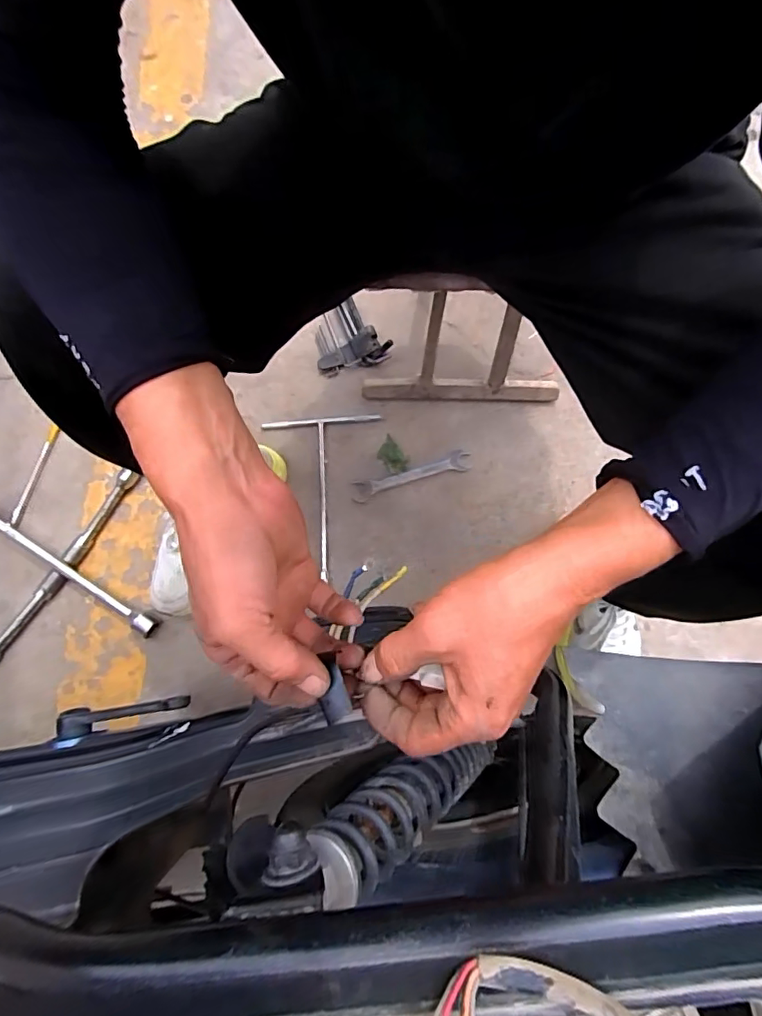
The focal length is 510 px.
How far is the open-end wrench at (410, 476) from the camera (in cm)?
80.8
